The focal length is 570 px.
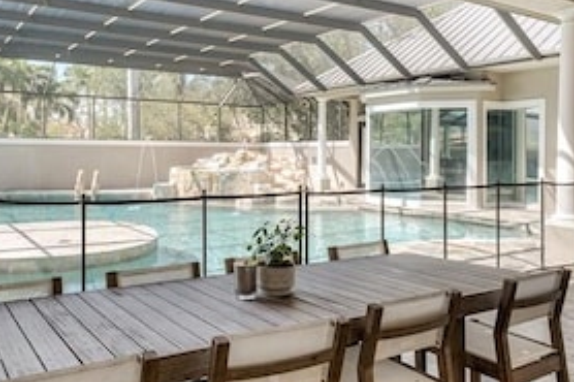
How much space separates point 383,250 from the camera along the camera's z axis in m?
3.81

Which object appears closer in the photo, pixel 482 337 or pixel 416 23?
pixel 482 337

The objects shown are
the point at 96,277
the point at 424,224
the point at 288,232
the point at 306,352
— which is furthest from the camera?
the point at 424,224

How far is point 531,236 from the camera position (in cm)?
958

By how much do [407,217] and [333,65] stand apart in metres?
4.28

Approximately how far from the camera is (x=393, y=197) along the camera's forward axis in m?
14.1

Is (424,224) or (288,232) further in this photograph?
(424,224)

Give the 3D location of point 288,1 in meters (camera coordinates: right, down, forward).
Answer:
(-0.02, -3.16, 9.26)

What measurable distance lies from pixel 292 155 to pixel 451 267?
15.3 meters

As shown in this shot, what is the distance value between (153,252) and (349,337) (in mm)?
7817

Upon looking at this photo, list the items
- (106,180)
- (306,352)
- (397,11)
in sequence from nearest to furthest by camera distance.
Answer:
1. (306,352)
2. (397,11)
3. (106,180)

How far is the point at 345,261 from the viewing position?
352 centimetres

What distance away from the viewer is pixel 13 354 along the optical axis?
184 centimetres

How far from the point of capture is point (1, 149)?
52.0ft

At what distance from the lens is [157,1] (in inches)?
349

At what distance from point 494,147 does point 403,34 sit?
321cm

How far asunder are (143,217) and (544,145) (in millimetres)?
8426

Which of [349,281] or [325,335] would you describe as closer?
[325,335]

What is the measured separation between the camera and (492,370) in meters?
2.76

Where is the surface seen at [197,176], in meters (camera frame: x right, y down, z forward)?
(-2.56, -0.45, 15.72)

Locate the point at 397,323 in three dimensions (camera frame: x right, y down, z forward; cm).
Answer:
(41, 49, 227)

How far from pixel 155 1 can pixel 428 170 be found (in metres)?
7.41

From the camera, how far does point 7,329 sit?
206cm
